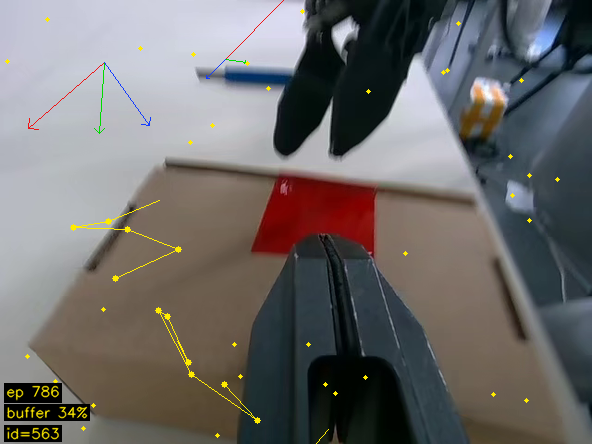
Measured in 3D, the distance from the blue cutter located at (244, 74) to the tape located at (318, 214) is 11.4 inches.
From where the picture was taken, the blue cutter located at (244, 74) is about 14.9 inches away.
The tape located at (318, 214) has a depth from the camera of 5.5 inches.
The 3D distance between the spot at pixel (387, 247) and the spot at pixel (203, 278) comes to 2.5 inches.
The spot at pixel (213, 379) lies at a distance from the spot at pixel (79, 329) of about 1.6 inches.
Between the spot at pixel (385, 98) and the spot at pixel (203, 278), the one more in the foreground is the spot at pixel (203, 278).
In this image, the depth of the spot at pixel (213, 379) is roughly 3.8 inches.
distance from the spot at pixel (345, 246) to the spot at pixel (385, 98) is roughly 3.3 inches
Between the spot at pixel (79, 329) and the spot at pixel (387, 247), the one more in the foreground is the spot at pixel (79, 329).
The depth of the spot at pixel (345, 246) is 3.2 inches.
